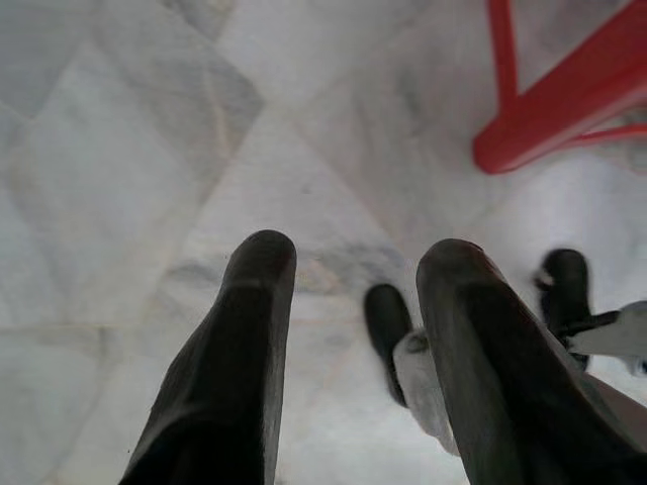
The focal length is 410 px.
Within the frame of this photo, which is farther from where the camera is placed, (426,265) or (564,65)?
(564,65)

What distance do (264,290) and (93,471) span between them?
0.828m

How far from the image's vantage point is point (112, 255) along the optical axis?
0.679 metres

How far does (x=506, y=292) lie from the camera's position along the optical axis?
0.076m

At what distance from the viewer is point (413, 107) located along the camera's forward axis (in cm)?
63.3

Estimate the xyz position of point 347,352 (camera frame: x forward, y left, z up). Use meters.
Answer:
(0.650, -0.040, -0.176)

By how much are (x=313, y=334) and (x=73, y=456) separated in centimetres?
47.4

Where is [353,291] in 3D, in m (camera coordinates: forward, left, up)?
(0.647, -0.049, -0.079)

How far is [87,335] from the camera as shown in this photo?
0.687m

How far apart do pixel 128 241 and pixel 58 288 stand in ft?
0.494

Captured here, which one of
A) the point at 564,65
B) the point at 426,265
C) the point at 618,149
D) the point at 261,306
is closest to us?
the point at 261,306

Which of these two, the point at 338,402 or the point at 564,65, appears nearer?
the point at 564,65

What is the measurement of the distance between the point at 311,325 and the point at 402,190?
10.18 inches

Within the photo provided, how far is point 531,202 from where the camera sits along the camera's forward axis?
0.625 meters

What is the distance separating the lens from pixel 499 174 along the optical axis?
0.628m

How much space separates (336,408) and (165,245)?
38.5 centimetres

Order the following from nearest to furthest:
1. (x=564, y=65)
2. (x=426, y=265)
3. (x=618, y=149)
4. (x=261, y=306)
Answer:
1. (x=261, y=306)
2. (x=426, y=265)
3. (x=564, y=65)
4. (x=618, y=149)

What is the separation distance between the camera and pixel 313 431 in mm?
658

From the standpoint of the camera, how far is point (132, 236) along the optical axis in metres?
0.675

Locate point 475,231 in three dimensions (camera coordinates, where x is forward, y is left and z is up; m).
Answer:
(0.633, -0.239, 0.016)

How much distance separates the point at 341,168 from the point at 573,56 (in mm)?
342

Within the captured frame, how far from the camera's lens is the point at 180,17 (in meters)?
0.659
